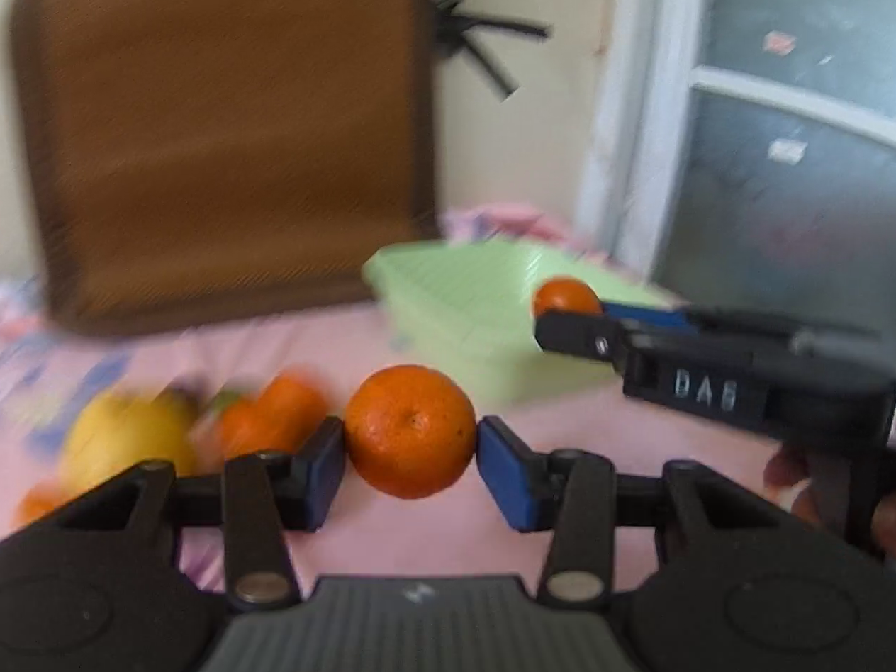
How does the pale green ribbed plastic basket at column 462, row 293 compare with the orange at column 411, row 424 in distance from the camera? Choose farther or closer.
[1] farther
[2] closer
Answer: 1
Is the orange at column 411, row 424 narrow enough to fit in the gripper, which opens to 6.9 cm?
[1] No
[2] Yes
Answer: 2
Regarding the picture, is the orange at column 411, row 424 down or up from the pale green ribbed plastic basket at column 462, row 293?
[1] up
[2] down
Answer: 2
